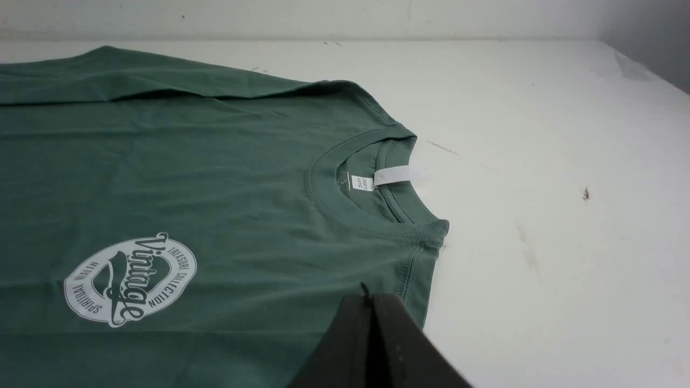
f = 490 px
### Depth reading at point (37, 126) in metres?
0.511 m.

### What's the depth to point (158, 206) in metres?
0.397 m.

### Depth of point (619, 247) from the viewer in metres?
0.379 m.

### Estimate the distance from the camera to point (179, 154). (in metres)
0.468 m.

### How far into the scene is point (105, 258), counting from the camera in metres?
0.343 m.

### Give the depth of point (94, 284) relative to the camera. (in metres)
0.324 m.

### What distance is there between point (619, 247) and point (105, 258) in metres?
0.379 m.

### What's the distance to point (641, 361) from the camera position in metres?
0.294 m.

